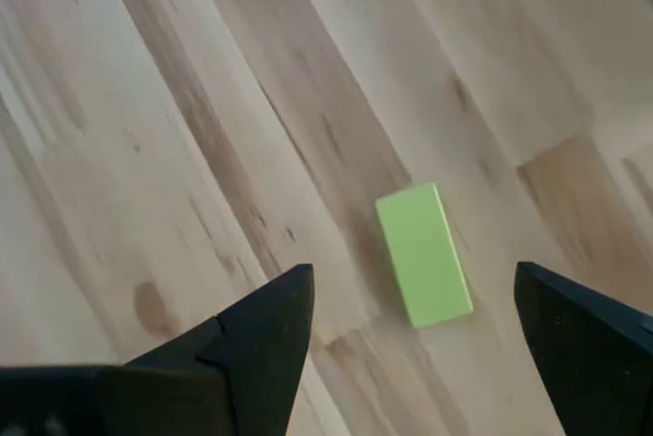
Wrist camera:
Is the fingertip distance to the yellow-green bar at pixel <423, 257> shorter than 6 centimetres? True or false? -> False
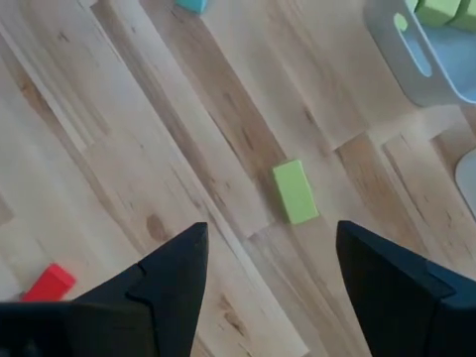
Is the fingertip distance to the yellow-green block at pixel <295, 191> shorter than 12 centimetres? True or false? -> False
